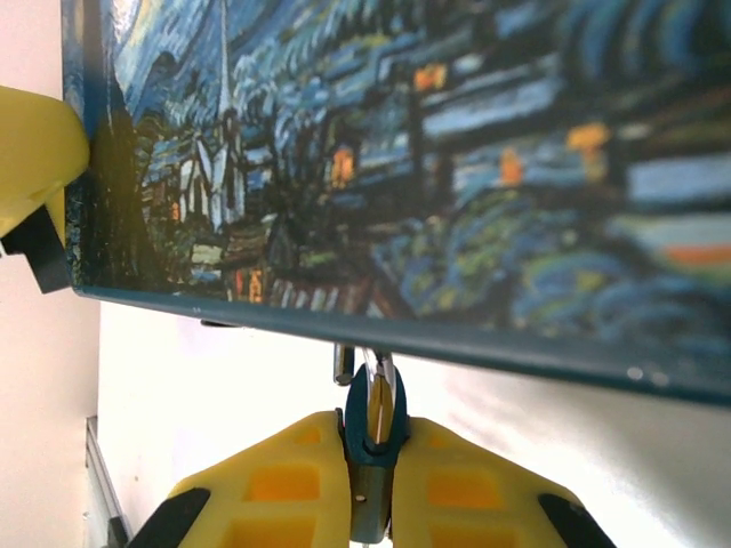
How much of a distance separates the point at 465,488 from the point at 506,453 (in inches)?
1.97

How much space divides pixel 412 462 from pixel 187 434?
28.2cm

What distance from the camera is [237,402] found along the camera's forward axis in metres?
0.241

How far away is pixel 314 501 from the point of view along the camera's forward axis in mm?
61

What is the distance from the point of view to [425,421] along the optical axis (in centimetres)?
8.4

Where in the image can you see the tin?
[457,171]

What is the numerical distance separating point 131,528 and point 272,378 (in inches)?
14.99

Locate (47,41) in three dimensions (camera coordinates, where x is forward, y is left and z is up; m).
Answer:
(0.538, 0.382, 0.281)

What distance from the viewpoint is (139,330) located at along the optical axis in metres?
0.408

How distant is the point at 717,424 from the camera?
8.0cm

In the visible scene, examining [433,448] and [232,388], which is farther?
[232,388]

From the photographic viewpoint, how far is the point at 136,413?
42.6cm

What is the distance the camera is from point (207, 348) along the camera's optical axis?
0.273m

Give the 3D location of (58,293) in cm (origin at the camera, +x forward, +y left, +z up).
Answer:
(59.3, 40.6, -2.7)

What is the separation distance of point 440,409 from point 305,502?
0.251 feet

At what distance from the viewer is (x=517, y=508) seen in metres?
0.059

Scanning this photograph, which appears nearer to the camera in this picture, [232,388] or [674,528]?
[674,528]

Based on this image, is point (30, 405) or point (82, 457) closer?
point (30, 405)

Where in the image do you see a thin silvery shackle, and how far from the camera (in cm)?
(385,370), 7.6 cm

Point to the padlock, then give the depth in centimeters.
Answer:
(370, 417), 7.6 centimeters
